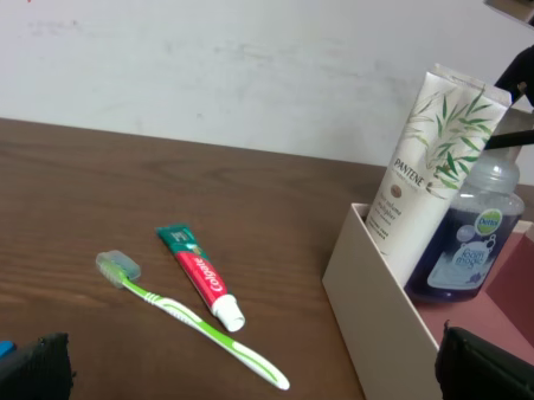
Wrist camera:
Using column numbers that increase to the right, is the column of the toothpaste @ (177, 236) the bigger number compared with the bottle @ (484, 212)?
No
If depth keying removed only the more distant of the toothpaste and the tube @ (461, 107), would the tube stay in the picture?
Yes
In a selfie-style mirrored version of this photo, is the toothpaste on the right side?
Yes
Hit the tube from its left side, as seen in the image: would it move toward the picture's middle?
No
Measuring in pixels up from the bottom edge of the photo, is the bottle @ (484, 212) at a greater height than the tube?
No
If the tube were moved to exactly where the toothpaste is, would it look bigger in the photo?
No
